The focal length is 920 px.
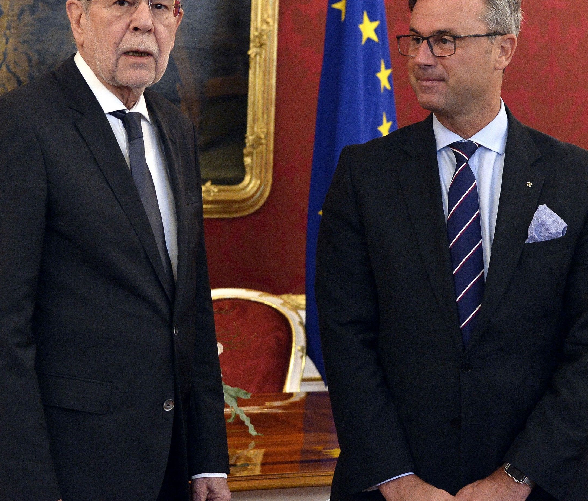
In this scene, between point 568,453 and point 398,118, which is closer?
point 568,453

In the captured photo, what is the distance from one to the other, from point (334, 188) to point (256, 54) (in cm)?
195

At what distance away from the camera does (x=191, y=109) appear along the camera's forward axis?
3570 mm

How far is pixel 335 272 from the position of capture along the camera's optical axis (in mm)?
1708

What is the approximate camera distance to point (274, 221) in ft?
12.4

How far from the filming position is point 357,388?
1641mm

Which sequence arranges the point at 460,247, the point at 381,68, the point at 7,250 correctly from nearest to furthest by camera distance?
the point at 7,250 < the point at 460,247 < the point at 381,68

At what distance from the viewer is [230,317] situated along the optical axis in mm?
3539

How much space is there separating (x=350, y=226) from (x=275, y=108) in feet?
6.81

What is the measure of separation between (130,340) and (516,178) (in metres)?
0.75

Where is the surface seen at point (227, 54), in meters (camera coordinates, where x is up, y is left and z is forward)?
(0.77, 0.26, 3.59)

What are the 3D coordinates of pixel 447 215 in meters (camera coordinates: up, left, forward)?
(0.06, -0.28, 1.68)

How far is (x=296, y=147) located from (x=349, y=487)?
2.31 metres

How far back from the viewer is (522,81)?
408 cm

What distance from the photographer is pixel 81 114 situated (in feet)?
4.92

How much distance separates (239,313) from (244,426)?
3.44ft

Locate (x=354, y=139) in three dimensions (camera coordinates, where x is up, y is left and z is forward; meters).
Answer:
(0.41, -0.22, 3.38)

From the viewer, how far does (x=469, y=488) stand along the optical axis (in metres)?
1.58

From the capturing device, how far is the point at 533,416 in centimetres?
160

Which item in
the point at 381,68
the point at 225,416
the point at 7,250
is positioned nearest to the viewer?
the point at 7,250

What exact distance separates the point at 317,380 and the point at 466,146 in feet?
7.16

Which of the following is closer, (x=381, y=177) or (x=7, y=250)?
(x=7, y=250)
